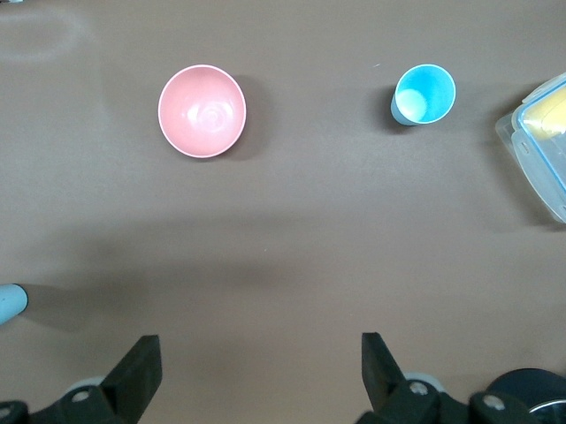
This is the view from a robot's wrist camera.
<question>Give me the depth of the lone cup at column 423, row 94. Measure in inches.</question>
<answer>19.9 inches</answer>
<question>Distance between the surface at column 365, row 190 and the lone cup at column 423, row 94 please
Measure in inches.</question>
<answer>6.4 inches</answer>
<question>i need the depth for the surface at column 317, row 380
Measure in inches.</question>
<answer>22.7 inches</answer>
